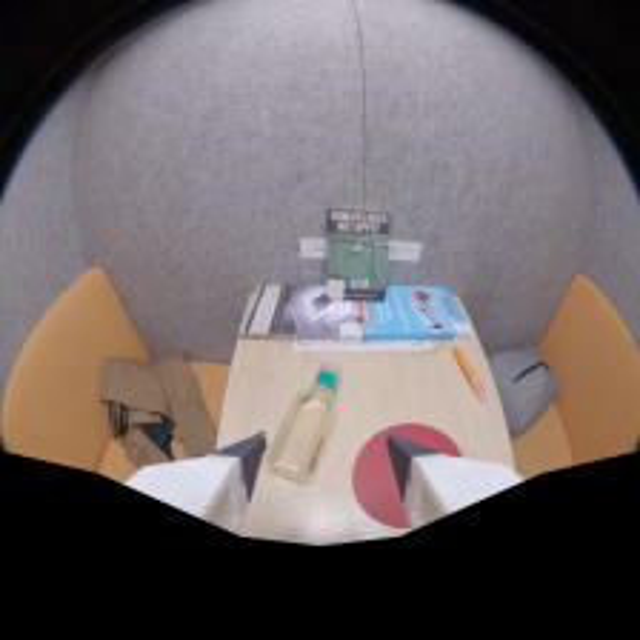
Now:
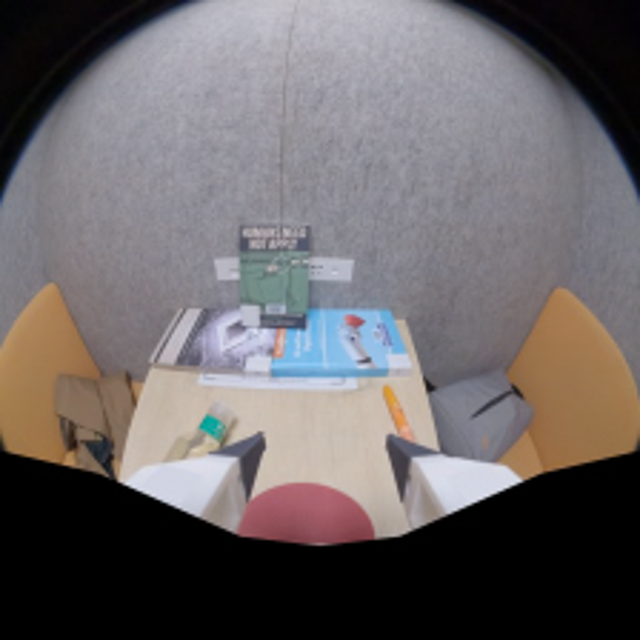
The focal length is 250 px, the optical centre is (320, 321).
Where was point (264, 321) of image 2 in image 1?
[348, 294]
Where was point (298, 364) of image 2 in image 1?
[385, 329]
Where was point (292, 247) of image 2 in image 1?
[375, 230]
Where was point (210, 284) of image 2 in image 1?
[292, 262]
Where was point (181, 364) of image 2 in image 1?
[275, 332]
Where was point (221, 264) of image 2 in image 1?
[306, 243]
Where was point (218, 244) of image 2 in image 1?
[304, 225]
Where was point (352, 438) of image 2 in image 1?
[436, 387]
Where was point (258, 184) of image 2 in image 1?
[344, 174]
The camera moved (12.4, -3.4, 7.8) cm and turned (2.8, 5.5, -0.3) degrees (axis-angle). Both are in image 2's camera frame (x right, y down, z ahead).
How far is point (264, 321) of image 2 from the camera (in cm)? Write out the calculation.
Same point in image 1: (348, 294)
Lens distortion: small
Corrected for the turn = (348, 294) rotated by (-2.8, -5.5, 0.3) degrees = (324, 307)
Shift in x = 324 - 264 = 60 px
Pixels from centre = 324 - 320 = 4 px
Depth = (focal length × move right - pixels from centre × move ahead) / shift = (250 × 12.4 - 4 × 7.8) / 60 = (3100 - 31.2) / 60 = 3068.8 / 60 = 51.1 cm
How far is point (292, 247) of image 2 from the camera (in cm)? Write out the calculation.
Same point in image 1: (375, 230)
Lens distortion: too large to triangulate
Estimated depth ≈ 45.6 cm
